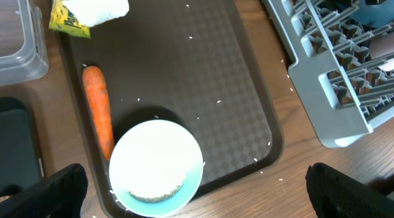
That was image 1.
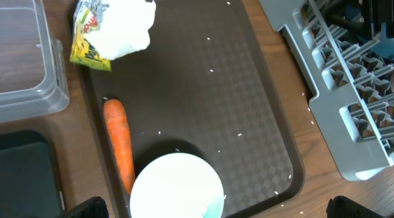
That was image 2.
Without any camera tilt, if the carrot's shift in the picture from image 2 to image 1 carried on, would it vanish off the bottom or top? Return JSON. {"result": "top"}
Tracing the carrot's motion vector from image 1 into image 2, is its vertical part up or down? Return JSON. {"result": "down"}
